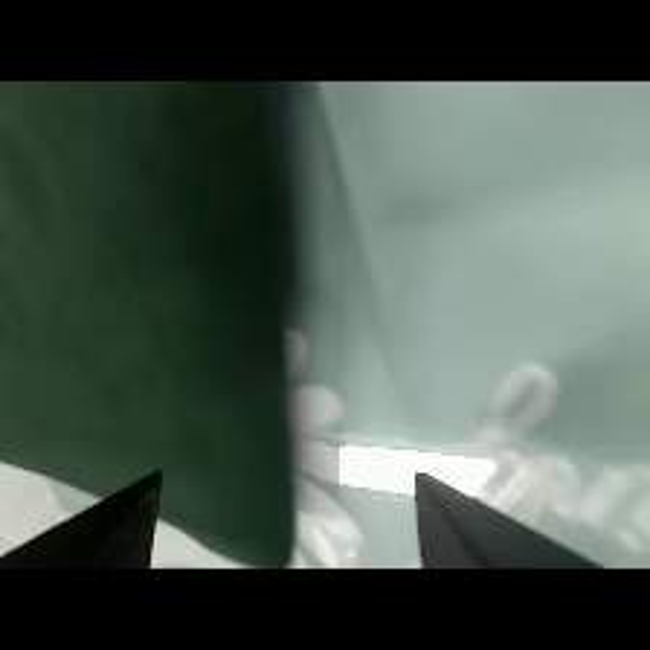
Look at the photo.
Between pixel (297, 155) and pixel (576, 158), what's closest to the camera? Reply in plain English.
Comparing pixel (297, 155) and pixel (576, 158), the smaller distance from the camera belongs to pixel (576, 158).
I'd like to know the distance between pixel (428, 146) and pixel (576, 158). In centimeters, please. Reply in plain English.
Between pixel (428, 146) and pixel (576, 158), the distance is 3.4 cm.
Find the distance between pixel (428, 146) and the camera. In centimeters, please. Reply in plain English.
The photo places pixel (428, 146) at a depth of 15.5 cm.
